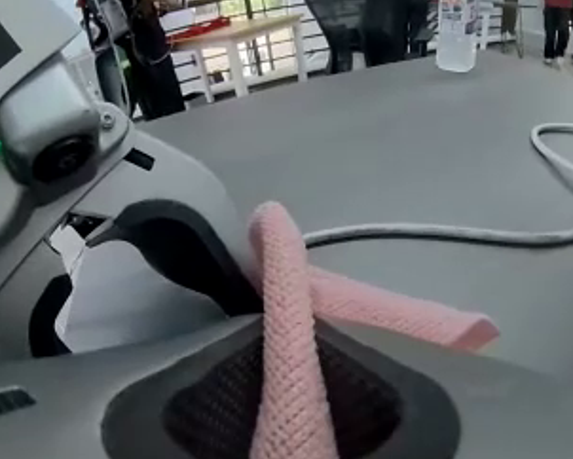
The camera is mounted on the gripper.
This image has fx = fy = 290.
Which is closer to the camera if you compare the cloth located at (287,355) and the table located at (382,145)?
The cloth, by the look of it.
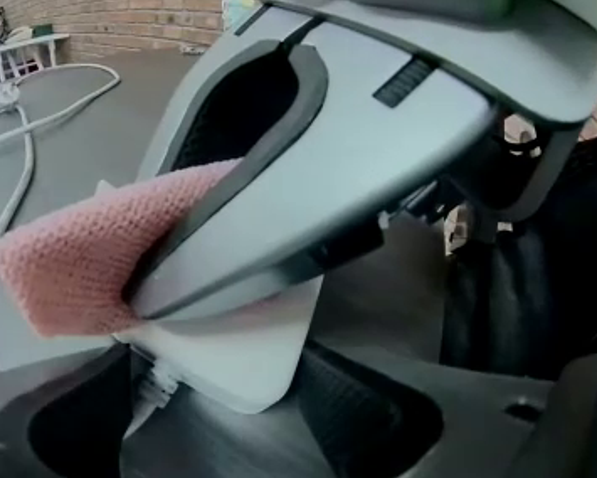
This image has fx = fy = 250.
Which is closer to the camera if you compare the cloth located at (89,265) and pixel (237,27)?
The cloth located at (89,265), by the look of it.
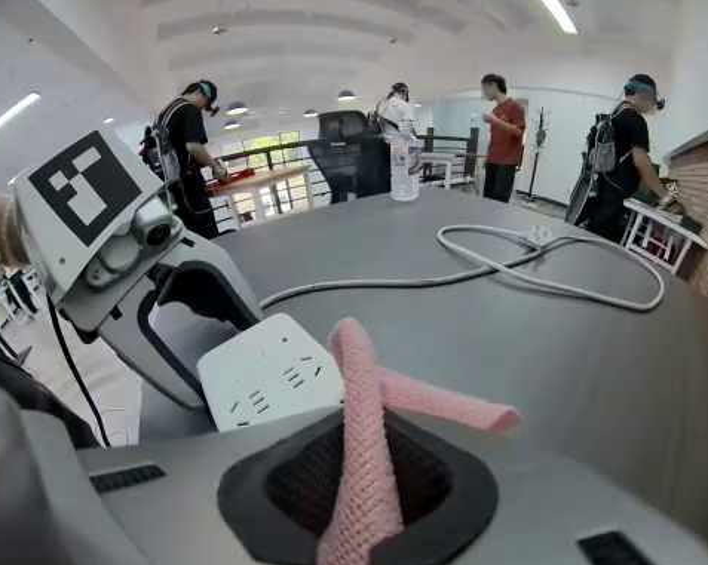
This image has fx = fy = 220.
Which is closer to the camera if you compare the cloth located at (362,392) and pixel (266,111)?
The cloth located at (362,392), by the look of it.
